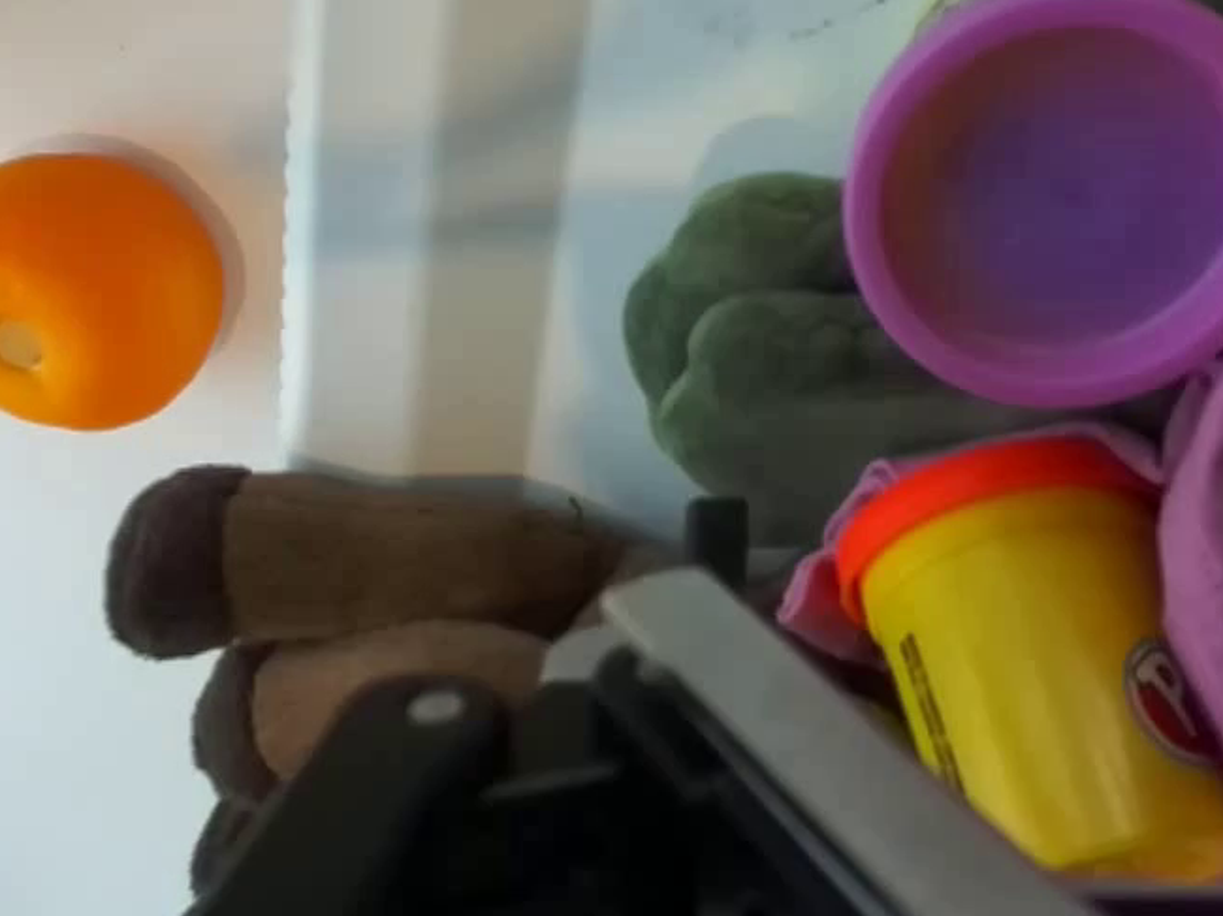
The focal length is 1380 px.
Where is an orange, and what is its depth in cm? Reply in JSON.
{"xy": [66, 292], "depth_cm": 35.7}
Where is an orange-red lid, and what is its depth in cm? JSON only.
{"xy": [981, 484], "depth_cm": 18.1}
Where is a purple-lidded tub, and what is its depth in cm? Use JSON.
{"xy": [1075, 190], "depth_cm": 16.1}
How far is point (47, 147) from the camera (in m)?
0.39
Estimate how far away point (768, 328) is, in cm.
20.2
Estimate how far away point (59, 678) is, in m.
0.48
